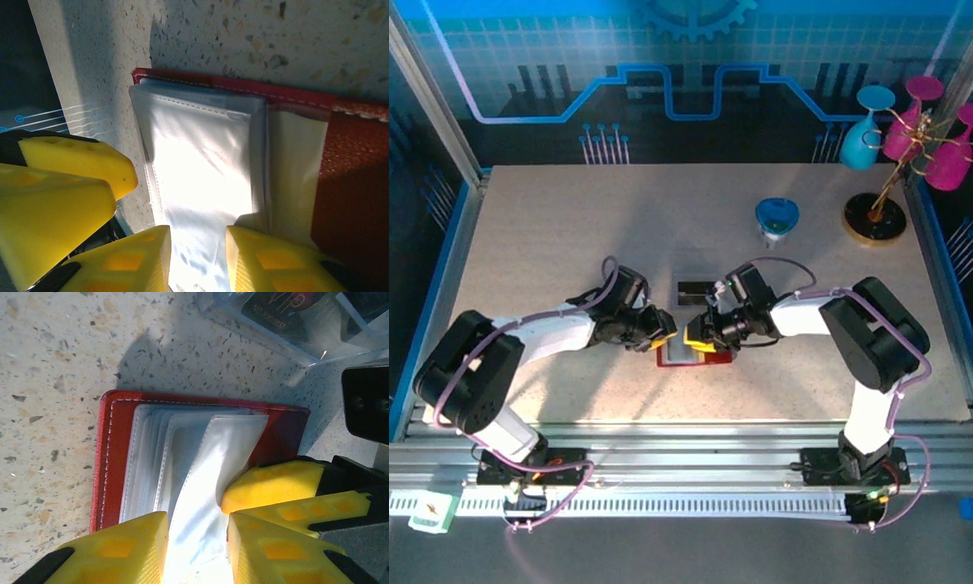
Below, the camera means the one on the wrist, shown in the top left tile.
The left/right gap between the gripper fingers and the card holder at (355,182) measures 0.04 m right.
